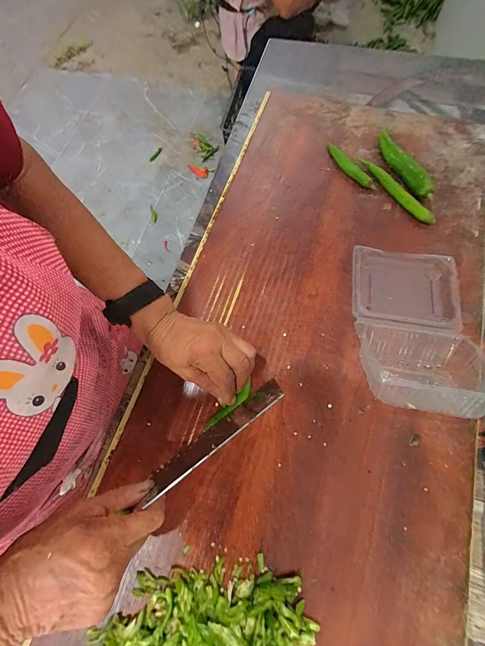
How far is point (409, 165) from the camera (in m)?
0.43
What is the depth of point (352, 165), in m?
0.45
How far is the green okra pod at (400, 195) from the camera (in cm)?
42.9
